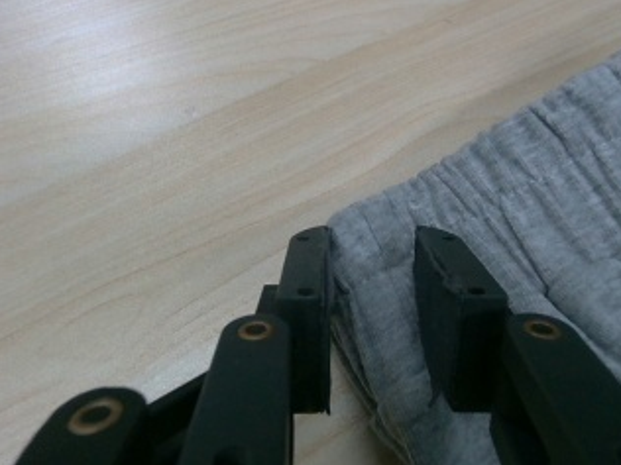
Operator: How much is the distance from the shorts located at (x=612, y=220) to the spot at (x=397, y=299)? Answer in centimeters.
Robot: Approximately 7.6 centimetres.
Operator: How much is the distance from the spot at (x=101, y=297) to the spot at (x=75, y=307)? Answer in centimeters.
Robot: Approximately 0.7 centimetres.
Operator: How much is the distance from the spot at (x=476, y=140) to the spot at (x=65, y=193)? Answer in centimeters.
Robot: Approximately 13.6 centimetres.
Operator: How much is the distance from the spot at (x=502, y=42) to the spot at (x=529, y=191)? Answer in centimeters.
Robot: Approximately 7.3 centimetres.
